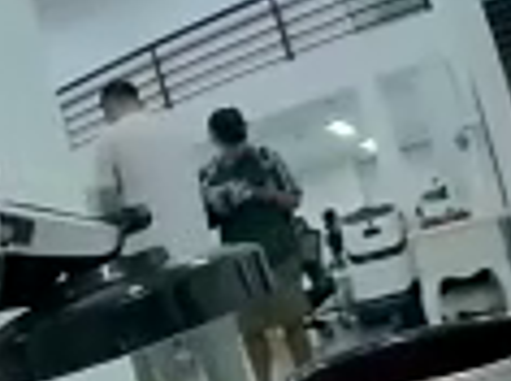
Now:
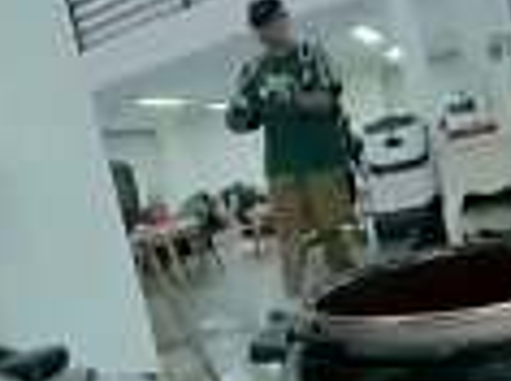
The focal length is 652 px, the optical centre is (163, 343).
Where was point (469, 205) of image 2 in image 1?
[447, 289]
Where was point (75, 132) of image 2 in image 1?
hidden
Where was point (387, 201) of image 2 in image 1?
[368, 288]
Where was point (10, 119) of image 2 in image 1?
hidden
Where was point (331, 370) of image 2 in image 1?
out of view
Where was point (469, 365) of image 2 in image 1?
out of view
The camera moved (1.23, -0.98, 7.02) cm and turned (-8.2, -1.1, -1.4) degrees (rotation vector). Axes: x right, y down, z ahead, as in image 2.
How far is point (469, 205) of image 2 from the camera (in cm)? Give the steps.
Match in image 1: (447, 289)
Lens distortion: too large to triangulate
Depth ≈ 256.6 cm
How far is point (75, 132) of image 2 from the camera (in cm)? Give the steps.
Match in image 1: hidden, so can't triangulate
Depth ≈ 108.5 cm
